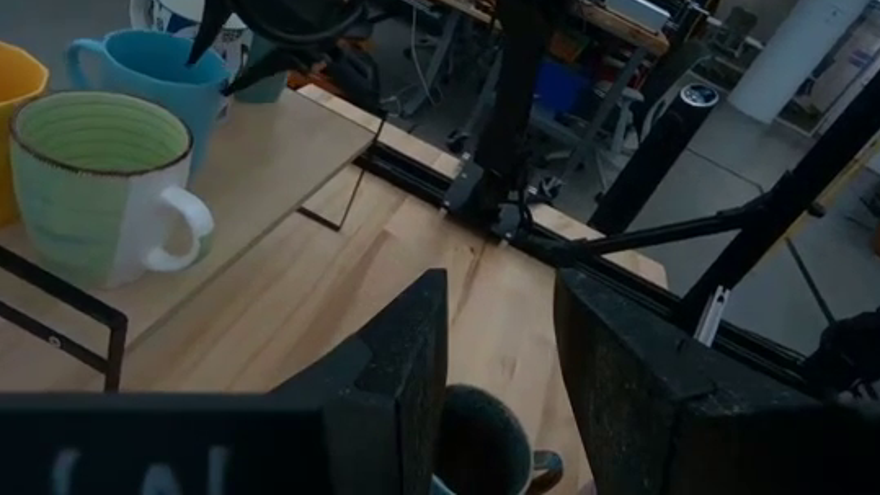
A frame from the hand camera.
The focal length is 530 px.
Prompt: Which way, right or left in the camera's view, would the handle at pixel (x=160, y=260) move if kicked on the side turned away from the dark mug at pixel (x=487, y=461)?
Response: right

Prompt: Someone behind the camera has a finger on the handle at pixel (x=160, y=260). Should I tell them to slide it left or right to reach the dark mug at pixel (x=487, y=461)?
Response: right

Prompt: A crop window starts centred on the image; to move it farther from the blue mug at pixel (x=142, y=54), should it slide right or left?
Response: right

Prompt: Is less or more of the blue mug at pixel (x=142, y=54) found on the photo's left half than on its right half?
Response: more

